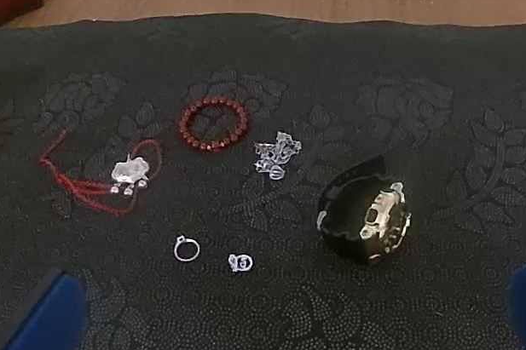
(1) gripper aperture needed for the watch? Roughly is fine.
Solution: 7 centimetres
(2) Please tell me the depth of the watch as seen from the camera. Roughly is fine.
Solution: 34 centimetres
